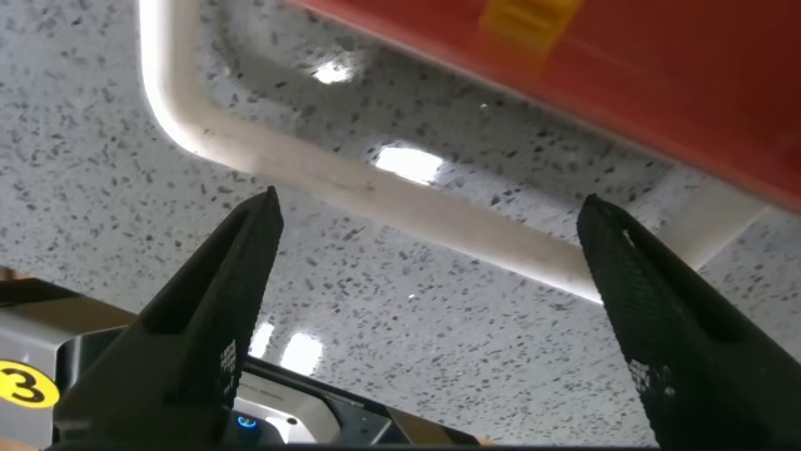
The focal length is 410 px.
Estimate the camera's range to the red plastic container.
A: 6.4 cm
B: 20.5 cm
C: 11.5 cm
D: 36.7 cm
C
